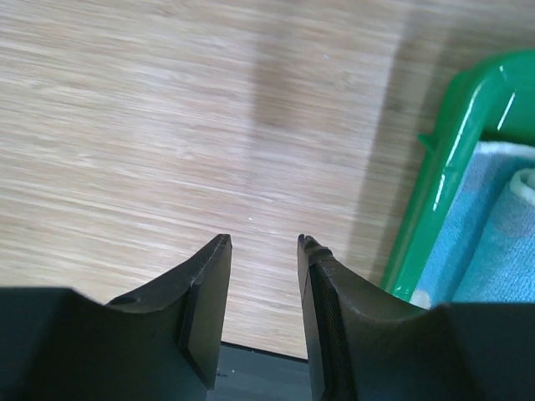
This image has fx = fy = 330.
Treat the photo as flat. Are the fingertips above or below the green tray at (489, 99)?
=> In the photo, the fingertips are below the green tray at (489, 99).
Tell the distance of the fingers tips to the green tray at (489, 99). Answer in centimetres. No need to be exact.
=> Distance is 11 centimetres.
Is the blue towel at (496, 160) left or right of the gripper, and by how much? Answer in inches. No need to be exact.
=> 5 inches to the right or so.
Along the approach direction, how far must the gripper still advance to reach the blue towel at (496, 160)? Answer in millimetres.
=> 51 millimetres along the approach axis.
